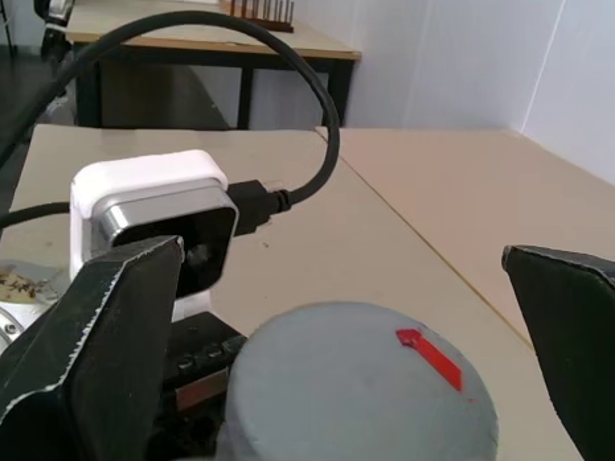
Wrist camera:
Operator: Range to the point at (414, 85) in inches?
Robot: The distance between the lens and the point at (414, 85) is 44.8 inches.
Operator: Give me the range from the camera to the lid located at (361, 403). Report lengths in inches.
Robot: Relative to the camera, the lid located at (361, 403) sits at a depth of 3.6 inches.
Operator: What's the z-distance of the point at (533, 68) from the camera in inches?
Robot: The camera sees the point at (533, 68) at a depth of 33.6 inches.
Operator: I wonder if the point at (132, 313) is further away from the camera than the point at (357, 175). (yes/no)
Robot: No
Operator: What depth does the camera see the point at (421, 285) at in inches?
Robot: The point at (421, 285) appears at a camera distance of 18.4 inches.
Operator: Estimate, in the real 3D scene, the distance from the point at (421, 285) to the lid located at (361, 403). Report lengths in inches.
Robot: Measured in 3D, the distance from the point at (421, 285) to the lid located at (361, 403) is 15.3 inches.
